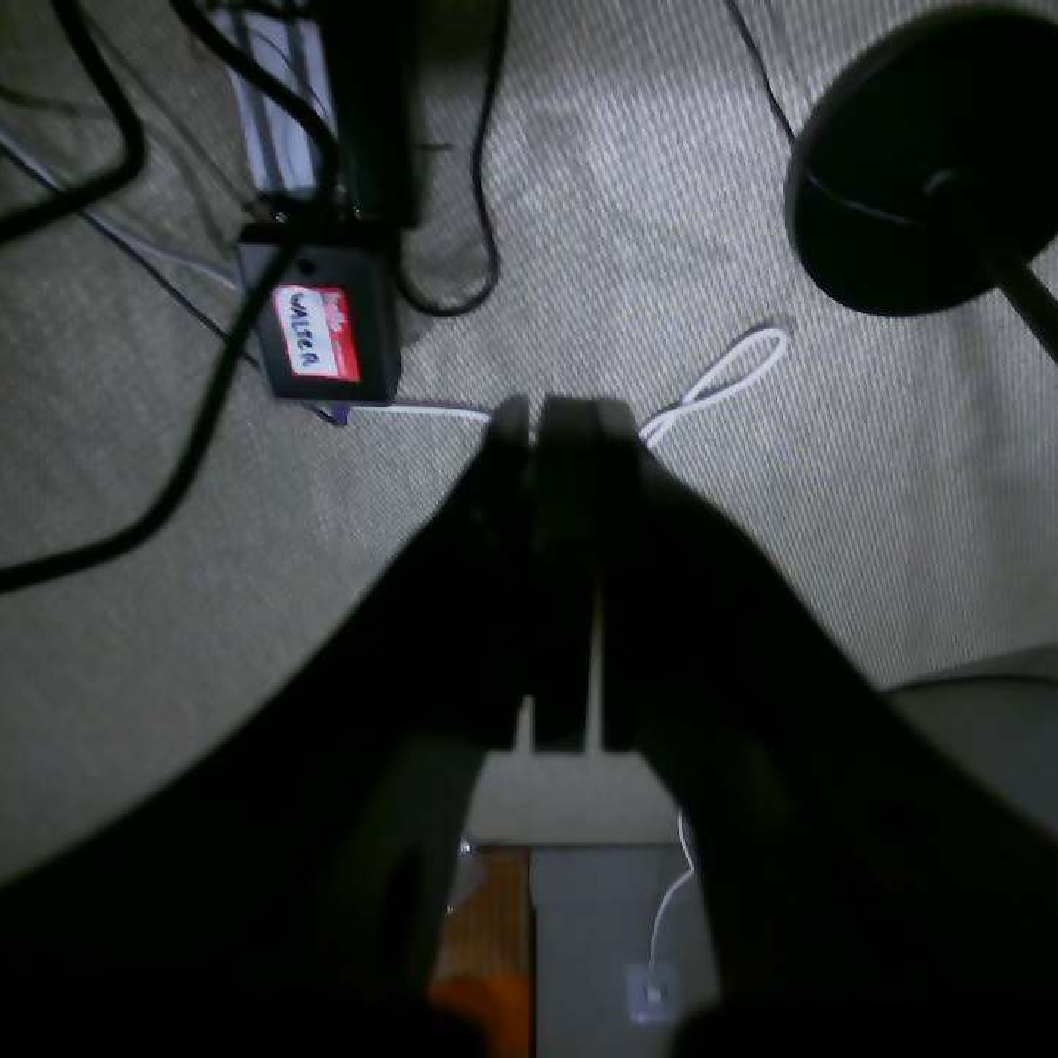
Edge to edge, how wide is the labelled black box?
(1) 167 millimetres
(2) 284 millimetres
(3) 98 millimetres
3
